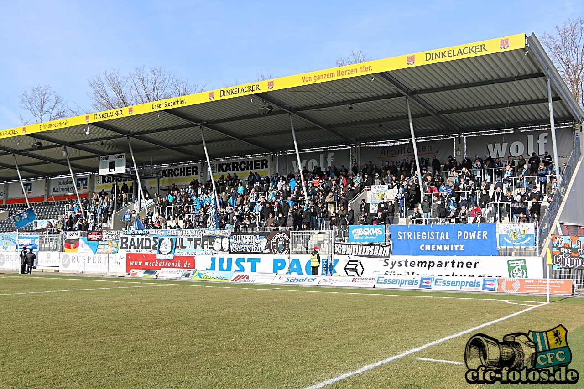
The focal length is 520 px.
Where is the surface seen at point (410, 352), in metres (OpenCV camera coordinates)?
(1.68, 2.24, 7.42)

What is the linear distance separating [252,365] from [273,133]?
27.6 metres

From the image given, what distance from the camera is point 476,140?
31484 mm

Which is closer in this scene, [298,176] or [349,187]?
[349,187]

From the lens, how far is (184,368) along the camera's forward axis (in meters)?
6.47

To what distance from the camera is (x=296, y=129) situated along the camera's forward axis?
106 feet

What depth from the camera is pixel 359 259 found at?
2289 centimetres

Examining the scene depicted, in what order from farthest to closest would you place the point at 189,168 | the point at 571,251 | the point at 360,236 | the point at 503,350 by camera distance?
the point at 189,168 > the point at 360,236 > the point at 571,251 > the point at 503,350

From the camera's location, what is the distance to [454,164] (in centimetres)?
2903

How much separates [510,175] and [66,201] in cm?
3889

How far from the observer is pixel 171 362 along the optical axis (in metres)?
6.77

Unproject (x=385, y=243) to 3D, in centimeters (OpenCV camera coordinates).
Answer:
(401, 210, 2247)

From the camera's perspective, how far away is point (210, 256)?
26.6 metres

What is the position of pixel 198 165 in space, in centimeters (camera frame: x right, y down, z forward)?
(-764, -234, 4256)

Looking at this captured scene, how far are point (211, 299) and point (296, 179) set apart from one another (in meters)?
19.7

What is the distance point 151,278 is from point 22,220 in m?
27.2

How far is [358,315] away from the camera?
38.8 feet

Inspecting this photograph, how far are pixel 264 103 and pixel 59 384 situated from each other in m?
22.2

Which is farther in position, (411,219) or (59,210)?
(59,210)

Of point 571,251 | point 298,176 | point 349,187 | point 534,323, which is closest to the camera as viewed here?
point 534,323

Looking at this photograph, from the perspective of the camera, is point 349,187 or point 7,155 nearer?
point 349,187

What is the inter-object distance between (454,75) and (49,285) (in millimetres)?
18901

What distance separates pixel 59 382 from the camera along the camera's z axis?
5719 mm
